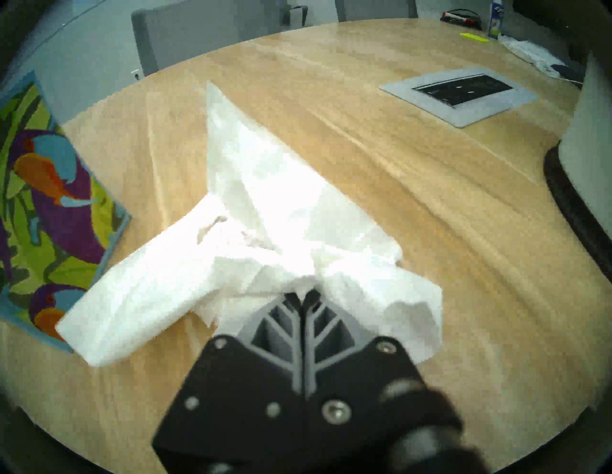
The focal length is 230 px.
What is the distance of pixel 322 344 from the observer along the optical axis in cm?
7.8

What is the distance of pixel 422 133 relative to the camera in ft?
0.657

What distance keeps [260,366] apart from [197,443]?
0.026 meters

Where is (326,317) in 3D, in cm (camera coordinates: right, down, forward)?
(0.9, 3.4, 9.5)

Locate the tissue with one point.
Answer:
(265, 211)

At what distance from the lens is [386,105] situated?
237mm

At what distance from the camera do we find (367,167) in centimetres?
17.7

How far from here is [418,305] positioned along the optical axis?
4.31 inches

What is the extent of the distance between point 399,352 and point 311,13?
7.648 feet

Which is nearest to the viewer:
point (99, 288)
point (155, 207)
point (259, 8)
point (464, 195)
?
point (99, 288)

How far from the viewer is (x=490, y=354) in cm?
9.3

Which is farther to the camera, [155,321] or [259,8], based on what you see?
[259,8]

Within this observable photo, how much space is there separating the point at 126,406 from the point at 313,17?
2352 millimetres

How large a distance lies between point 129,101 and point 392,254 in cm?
50.1

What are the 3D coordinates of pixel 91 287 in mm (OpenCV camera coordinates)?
(-138, 33, 128)

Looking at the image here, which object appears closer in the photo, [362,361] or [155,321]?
[362,361]

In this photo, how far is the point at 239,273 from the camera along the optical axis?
0.117m

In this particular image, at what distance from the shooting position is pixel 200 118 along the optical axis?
0.855 ft
